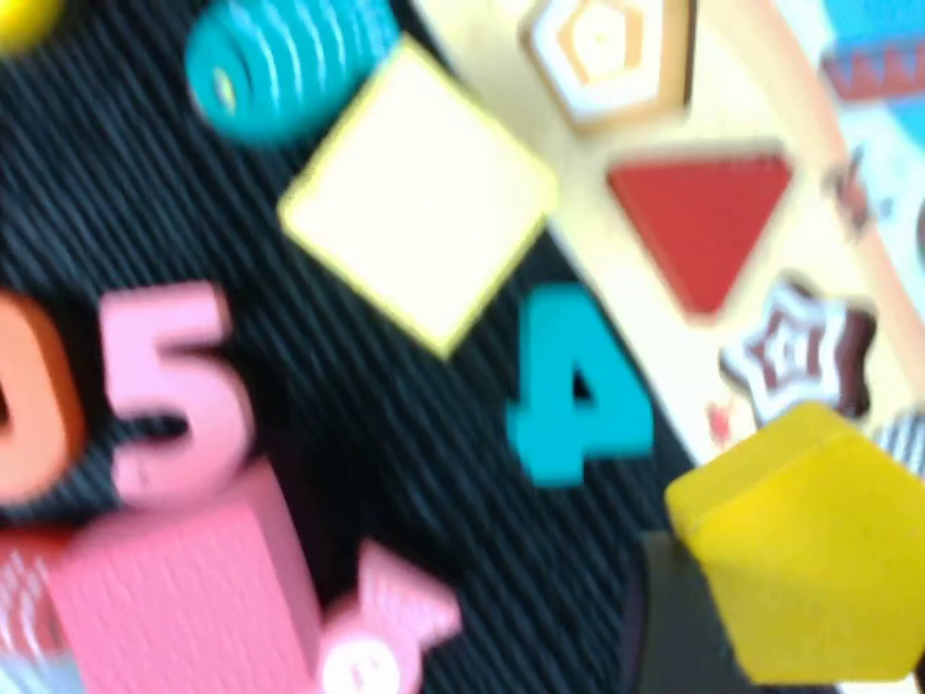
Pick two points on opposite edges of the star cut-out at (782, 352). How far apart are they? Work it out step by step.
Physical size: about 3.0 cm
Edges: (725, 348), (866, 359)
Size in pixels = sqrt((866 - 725)^2 + (359 - 348)^2) = 141 px
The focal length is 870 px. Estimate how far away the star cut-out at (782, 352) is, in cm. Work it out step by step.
Depth = focal length * physical size / size in pixels = 870 * 3.0 / 141 = 18.5 cm
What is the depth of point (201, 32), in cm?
16.5
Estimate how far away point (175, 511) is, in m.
0.166
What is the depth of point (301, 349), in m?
0.187
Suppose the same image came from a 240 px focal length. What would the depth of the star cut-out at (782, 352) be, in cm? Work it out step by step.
Depth = focal length * physical size / size in pixels = 240 * 3.0 / 141 = 5.1 cm
